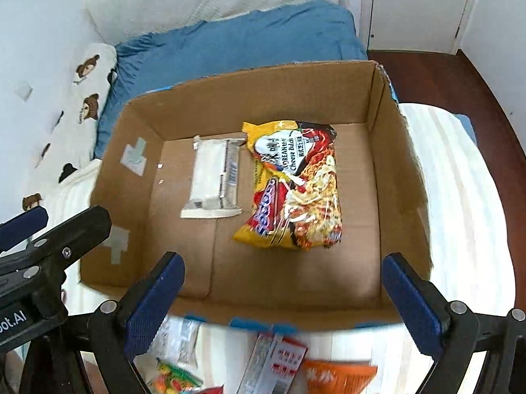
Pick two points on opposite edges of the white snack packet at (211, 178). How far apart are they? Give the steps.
Real size ≈ 10.1 cm
Edge pixels: (210, 218), (213, 139)
Size in the image = √((213 − 210)² + (218 − 139)²) = 79 px
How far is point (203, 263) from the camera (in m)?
0.281
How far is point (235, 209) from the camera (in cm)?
29.8
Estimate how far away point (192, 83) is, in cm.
26.2
